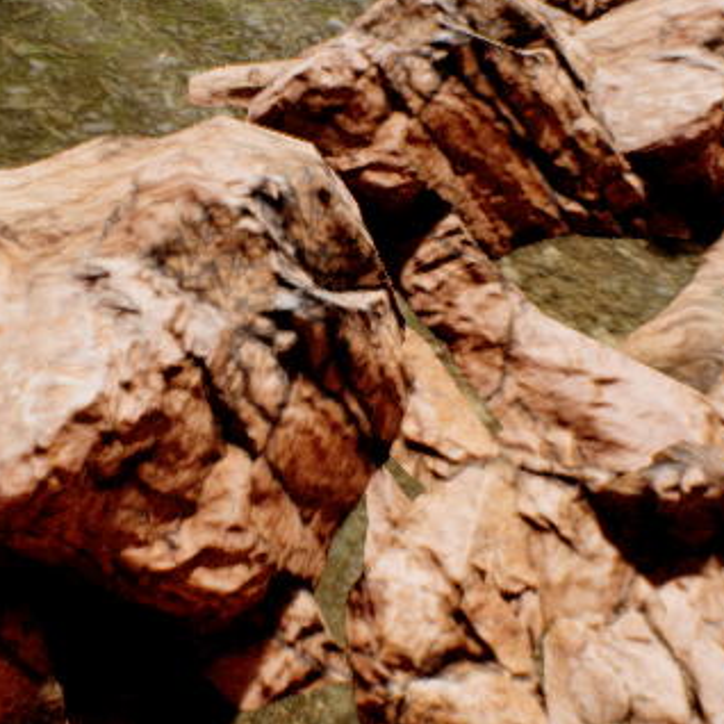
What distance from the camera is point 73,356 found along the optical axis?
15463mm

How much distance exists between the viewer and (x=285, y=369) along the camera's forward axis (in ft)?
60.6

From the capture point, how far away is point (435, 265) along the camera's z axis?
2746 centimetres

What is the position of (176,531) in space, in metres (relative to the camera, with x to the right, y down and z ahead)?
(-4.27, 3.78, 16.40)

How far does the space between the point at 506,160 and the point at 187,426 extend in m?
18.9

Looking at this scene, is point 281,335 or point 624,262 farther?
point 624,262

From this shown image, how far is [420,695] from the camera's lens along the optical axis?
1849 centimetres

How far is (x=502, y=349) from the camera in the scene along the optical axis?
26122mm

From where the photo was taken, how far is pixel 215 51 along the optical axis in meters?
32.9

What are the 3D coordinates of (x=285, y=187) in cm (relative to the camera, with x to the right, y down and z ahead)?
(-228, -508, 2062)

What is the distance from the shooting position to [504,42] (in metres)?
31.3

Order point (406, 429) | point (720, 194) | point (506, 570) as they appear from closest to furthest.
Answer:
point (506, 570)
point (406, 429)
point (720, 194)

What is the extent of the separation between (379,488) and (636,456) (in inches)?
304

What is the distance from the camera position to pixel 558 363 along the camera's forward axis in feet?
84.9

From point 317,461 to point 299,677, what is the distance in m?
5.19

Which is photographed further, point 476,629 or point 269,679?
point 476,629

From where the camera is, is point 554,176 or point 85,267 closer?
point 85,267

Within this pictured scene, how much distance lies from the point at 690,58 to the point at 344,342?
2603 cm

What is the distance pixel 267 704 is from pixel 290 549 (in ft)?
11.7

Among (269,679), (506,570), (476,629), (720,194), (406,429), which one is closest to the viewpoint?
(269,679)

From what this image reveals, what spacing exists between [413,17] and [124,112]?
1265 centimetres

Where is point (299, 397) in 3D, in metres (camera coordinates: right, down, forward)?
(-1.72, 0.85, 18.90)

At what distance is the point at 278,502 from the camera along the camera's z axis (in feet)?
59.4
